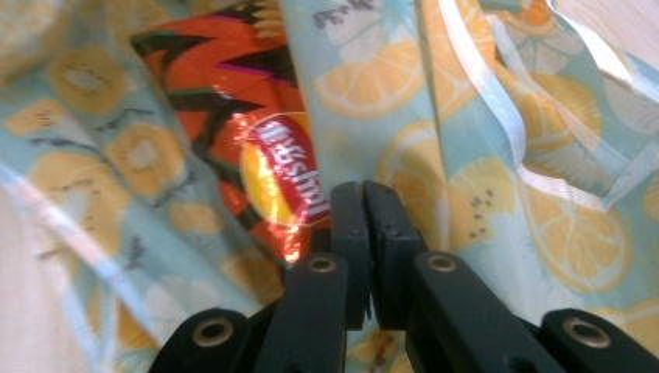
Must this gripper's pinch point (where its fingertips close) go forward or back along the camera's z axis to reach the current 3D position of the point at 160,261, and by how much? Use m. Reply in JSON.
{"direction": "forward", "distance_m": 0.049}

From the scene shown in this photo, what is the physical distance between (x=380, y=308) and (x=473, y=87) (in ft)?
0.297

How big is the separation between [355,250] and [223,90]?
98 mm

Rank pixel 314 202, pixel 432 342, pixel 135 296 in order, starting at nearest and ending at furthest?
1. pixel 432 342
2. pixel 314 202
3. pixel 135 296

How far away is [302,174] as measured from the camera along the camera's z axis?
11.9cm

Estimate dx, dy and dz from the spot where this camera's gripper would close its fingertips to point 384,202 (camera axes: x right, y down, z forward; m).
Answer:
(0.006, -0.002, -0.021)

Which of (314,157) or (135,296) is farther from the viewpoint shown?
(135,296)

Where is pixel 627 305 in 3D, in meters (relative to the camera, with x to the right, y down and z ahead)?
(0.161, 0.064, 0.181)

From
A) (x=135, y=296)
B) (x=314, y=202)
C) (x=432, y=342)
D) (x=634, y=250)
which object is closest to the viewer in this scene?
(x=432, y=342)

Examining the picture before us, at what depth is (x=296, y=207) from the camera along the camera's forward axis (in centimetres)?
12.1

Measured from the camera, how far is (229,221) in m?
0.180

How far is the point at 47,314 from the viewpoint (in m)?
0.158

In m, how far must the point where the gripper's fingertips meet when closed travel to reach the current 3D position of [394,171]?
0.018

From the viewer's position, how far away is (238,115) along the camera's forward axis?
0.137m

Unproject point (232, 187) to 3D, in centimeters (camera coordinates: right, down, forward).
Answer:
(-4.0, 0.0, 13.9)

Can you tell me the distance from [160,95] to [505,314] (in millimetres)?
209

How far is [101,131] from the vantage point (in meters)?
0.187

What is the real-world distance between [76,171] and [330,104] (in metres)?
0.137

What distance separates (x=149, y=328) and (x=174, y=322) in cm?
1.0

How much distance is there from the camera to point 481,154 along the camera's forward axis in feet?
0.389

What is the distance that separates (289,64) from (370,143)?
1.85 inches

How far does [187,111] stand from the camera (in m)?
0.154

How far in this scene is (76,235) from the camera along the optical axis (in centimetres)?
14.9

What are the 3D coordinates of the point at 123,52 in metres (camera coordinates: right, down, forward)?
(-0.124, -0.081, 0.203)

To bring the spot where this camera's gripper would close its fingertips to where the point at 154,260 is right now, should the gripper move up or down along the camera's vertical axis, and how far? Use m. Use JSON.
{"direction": "down", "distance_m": 0.029}

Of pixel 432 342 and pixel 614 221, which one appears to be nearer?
pixel 432 342

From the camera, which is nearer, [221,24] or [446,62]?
[446,62]
